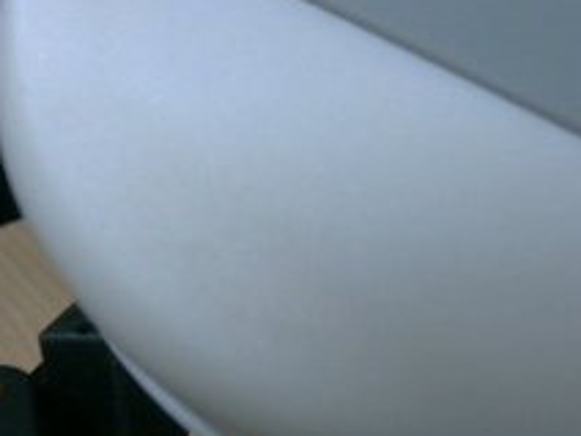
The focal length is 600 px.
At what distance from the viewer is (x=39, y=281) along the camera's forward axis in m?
0.43

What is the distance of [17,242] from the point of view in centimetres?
48.0

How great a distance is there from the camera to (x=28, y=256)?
46.2 cm

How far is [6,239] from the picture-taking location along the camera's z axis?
487 mm

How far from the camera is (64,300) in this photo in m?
0.41

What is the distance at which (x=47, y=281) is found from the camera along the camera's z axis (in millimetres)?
431

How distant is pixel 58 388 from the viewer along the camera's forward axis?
0.259 feet
